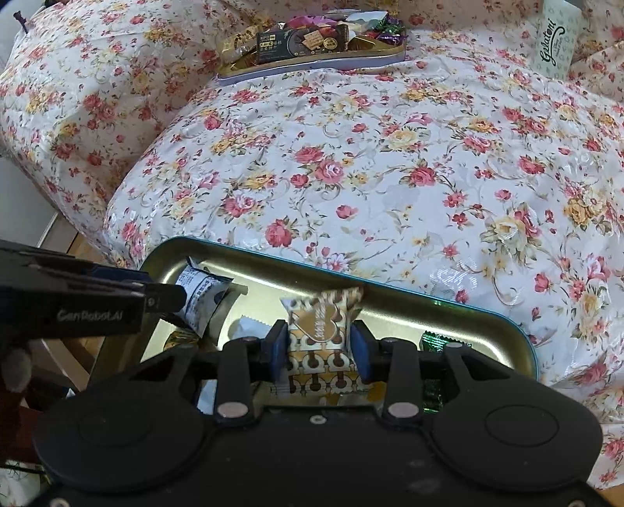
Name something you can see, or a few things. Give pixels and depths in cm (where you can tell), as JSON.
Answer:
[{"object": "green candy", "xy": [437, 343]}, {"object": "brown-and-white heart-patterned snack", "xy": [318, 324], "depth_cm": 13.8}, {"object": "Galatoni box", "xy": [556, 43]}]

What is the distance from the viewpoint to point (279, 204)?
247 mm

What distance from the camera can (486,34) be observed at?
1.107 ft

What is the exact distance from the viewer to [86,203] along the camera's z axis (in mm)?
324

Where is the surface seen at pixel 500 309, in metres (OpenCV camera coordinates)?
(0.117, 0.034, 0.161)

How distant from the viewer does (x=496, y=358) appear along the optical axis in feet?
0.527

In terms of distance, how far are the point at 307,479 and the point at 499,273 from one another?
0.604 feet

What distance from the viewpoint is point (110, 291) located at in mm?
101

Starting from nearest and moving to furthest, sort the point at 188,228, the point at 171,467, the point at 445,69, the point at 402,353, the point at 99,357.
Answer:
the point at 171,467 → the point at 402,353 → the point at 99,357 → the point at 188,228 → the point at 445,69

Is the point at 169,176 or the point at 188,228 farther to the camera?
the point at 169,176

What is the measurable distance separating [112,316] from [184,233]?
0.168 m

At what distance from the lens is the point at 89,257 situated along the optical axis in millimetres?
1214

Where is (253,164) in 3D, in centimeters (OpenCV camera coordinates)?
(-6.8, -9.3, 28.0)

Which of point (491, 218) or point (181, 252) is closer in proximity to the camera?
point (491, 218)

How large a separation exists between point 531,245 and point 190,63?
559 millimetres

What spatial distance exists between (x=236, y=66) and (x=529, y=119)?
16.84 inches

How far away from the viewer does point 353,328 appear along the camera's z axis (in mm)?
127

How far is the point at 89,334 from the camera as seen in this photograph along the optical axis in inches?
3.42
